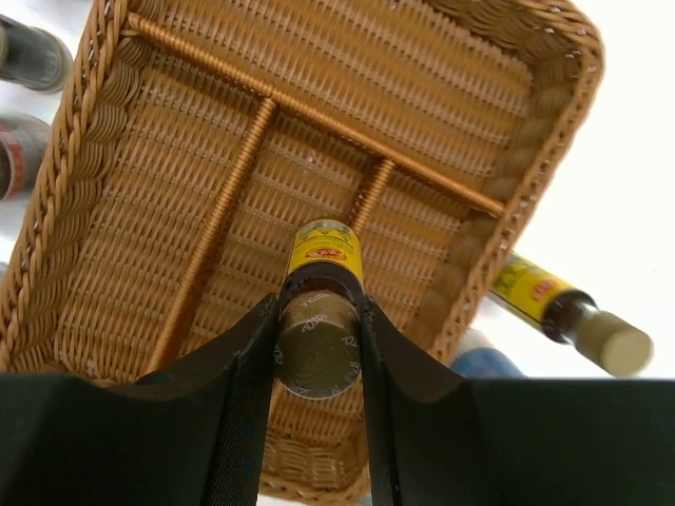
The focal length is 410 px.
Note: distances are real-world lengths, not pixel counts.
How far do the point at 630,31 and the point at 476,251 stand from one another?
0.210 metres

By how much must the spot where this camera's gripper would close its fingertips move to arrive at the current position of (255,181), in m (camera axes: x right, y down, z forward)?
(-0.056, -0.075, 0.161)

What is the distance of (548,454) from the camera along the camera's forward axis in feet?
0.102

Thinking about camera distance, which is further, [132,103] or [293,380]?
[132,103]

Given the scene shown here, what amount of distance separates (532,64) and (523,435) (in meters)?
0.332

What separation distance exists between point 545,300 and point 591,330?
0.038 m

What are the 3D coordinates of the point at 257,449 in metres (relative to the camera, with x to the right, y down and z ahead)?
(-0.020, 0.047, 0.101)

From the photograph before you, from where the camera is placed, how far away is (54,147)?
24.0 centimetres

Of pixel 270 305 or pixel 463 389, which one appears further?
pixel 270 305

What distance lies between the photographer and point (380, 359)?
0.290 ft

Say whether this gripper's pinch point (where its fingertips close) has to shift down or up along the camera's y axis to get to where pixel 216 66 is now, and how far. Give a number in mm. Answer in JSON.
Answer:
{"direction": "up", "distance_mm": 127}

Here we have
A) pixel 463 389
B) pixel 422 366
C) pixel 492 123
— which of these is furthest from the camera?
pixel 492 123

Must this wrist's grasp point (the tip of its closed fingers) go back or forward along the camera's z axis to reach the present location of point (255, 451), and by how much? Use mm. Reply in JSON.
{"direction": "back", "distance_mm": 50}

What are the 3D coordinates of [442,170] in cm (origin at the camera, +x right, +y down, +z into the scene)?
(8.1, -6.9, 32.1)

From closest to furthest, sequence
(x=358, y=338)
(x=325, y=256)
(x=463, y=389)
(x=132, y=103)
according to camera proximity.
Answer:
1. (x=463, y=389)
2. (x=358, y=338)
3. (x=325, y=256)
4. (x=132, y=103)

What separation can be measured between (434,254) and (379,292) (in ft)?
0.179

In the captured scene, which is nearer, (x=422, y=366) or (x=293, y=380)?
(x=422, y=366)

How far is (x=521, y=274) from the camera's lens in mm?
290

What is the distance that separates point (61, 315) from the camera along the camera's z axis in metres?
0.318

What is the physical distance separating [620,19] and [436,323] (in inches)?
10.60

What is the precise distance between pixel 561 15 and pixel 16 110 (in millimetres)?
365

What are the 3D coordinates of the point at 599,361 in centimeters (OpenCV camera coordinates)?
(13.7, 5.3, 21.4)

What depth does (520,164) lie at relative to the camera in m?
0.289

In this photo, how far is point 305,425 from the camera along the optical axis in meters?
0.365

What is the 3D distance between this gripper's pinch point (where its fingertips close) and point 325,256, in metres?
0.026

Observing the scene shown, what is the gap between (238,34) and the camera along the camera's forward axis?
0.282 m

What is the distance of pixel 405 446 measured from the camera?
0.055m
